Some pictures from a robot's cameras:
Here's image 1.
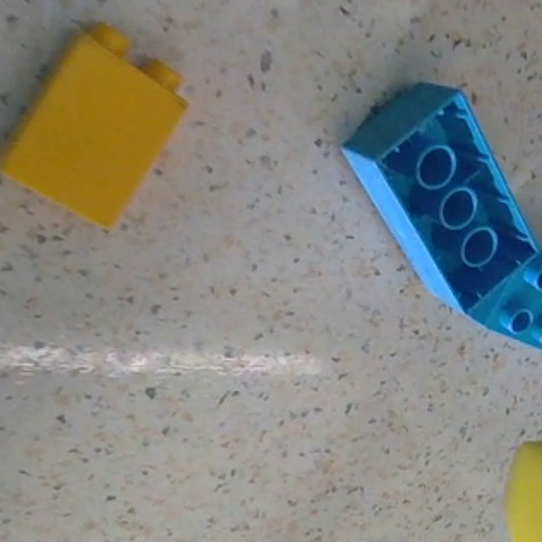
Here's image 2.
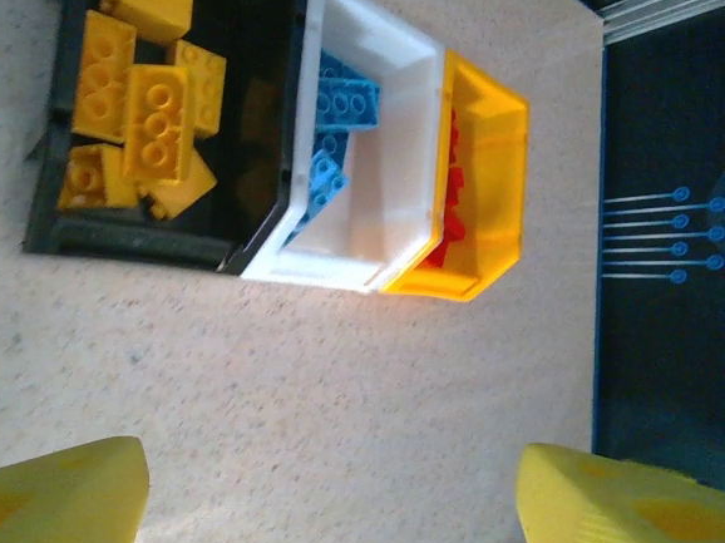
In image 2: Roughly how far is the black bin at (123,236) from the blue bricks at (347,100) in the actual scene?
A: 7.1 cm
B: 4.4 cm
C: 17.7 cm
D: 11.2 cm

C

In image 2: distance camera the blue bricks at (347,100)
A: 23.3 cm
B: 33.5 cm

B

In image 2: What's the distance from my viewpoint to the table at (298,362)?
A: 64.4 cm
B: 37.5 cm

B

